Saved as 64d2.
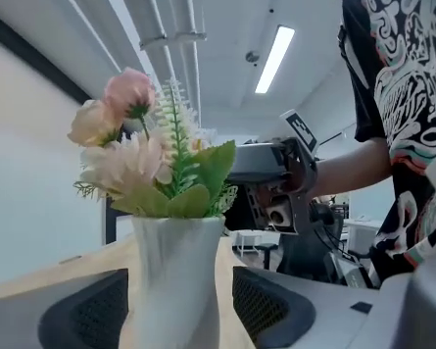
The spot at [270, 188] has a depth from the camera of 0.19m.
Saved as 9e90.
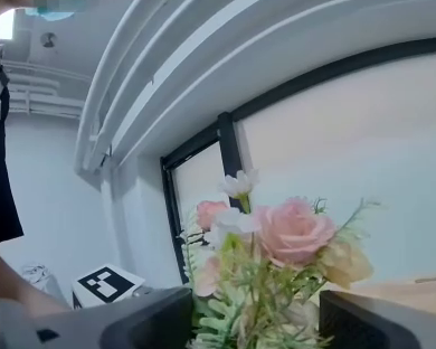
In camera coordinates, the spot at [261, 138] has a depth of 1.13m.
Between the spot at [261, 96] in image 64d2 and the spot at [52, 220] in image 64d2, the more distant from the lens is the spot at [261, 96] in image 64d2.
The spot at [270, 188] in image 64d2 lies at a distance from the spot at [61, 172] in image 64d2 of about 1.15m.
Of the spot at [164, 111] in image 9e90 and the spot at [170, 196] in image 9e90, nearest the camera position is the spot at [164, 111] in image 9e90.
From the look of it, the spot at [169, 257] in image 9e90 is 1.57m from the camera.
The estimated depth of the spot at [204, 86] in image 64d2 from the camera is 3.01m.
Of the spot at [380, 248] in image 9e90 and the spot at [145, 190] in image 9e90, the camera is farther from the spot at [145, 190] in image 9e90.
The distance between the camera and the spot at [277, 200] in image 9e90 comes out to 1.01m.
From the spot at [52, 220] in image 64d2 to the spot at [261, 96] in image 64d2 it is 4.15m.
